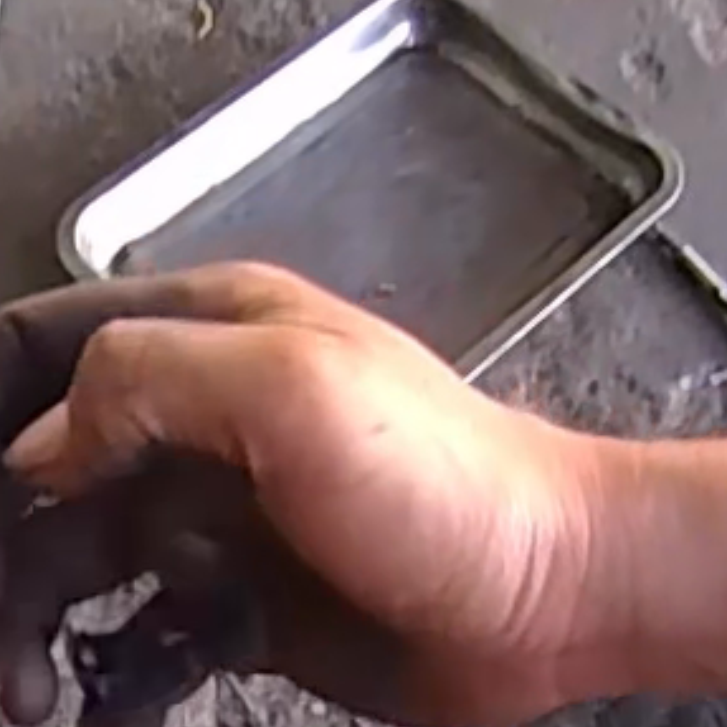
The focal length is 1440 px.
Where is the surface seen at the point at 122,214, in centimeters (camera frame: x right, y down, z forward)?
(-15.5, -9.6, 92.5)

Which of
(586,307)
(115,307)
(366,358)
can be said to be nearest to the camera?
(366,358)

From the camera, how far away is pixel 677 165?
94.3 cm

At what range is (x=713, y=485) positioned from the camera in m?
0.27

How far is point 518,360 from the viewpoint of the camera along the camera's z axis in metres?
0.91

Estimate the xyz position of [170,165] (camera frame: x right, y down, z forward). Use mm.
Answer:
(-127, -131, 953)

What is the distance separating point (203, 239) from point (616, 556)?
0.71 metres

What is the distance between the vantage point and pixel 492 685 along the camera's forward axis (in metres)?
0.28

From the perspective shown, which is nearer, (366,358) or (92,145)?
(366,358)

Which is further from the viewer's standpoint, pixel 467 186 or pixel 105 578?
pixel 467 186

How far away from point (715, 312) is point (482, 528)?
70.4 centimetres

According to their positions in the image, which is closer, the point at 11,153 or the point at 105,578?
the point at 105,578

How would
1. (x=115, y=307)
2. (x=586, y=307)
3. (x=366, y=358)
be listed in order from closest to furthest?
(x=366, y=358)
(x=115, y=307)
(x=586, y=307)

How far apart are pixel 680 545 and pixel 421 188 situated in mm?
734

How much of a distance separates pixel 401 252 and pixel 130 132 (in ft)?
0.69

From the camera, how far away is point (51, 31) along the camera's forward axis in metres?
1.05

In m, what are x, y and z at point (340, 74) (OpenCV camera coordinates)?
(-0.016, -0.204, 1.015)

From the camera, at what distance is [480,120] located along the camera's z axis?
1.01 meters

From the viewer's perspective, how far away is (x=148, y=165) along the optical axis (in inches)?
37.13

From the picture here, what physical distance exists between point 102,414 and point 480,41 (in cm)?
78.6

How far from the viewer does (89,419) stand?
0.858 feet

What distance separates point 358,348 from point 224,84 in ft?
2.57

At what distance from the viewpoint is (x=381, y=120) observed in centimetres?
101.0
